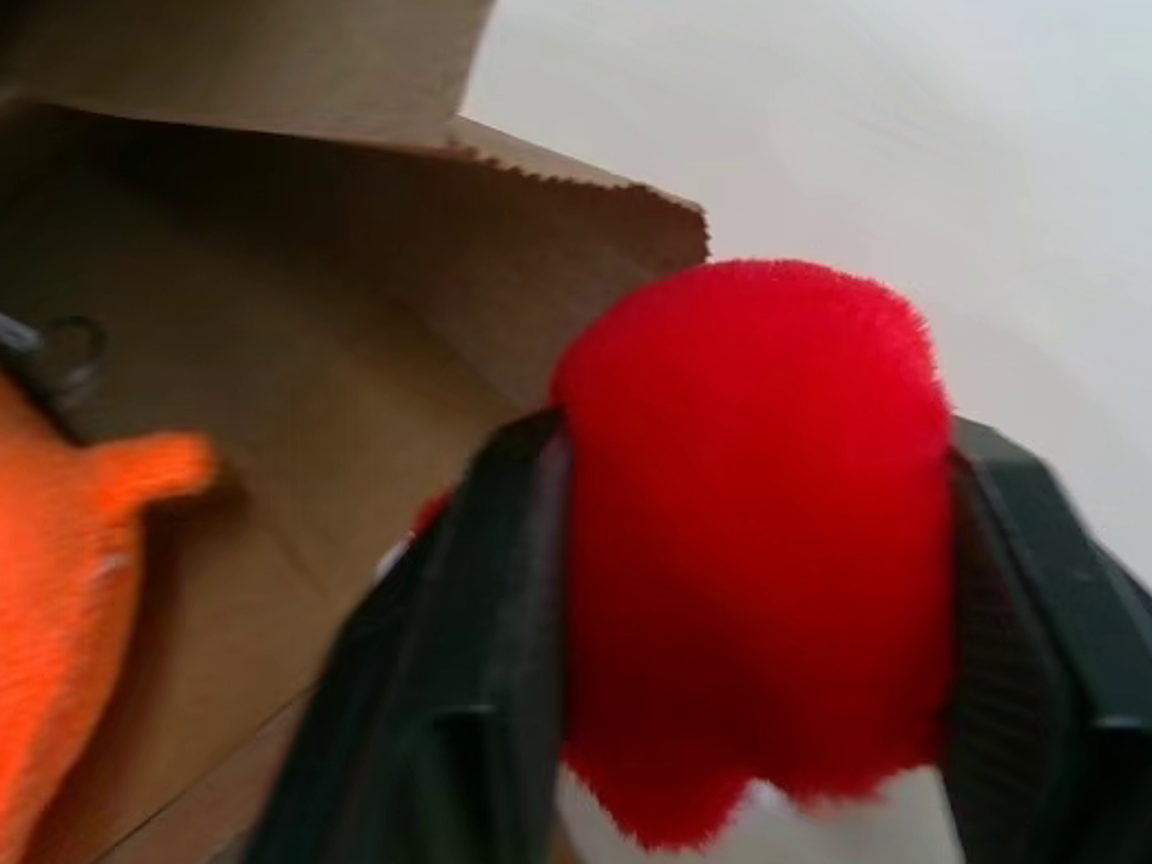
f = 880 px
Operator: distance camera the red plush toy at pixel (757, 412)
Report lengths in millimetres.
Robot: About 73 mm.
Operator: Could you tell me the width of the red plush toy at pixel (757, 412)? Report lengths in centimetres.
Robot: Maybe 3.2 cm.
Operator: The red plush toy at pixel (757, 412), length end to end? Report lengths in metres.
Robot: I make the red plush toy at pixel (757, 412) about 0.047 m.
